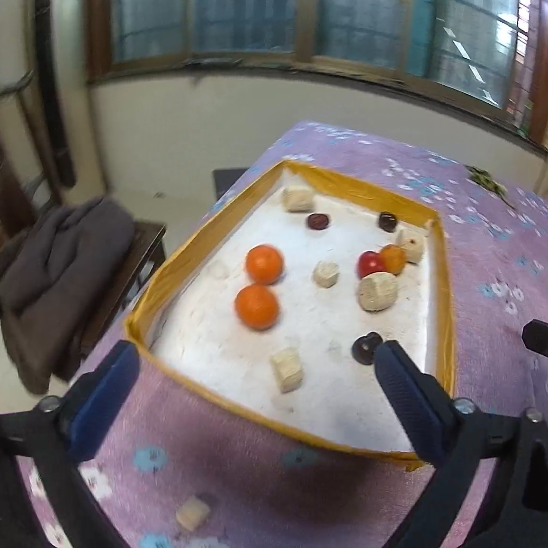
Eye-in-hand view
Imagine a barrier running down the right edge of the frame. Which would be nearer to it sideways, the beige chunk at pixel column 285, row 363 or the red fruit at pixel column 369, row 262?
the red fruit
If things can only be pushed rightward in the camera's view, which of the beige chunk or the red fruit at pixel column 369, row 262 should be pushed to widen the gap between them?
the red fruit
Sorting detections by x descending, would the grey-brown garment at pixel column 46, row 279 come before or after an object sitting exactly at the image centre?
after
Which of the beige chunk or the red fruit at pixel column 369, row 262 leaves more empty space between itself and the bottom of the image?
the red fruit
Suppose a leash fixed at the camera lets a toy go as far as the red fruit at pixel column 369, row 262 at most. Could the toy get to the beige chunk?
yes
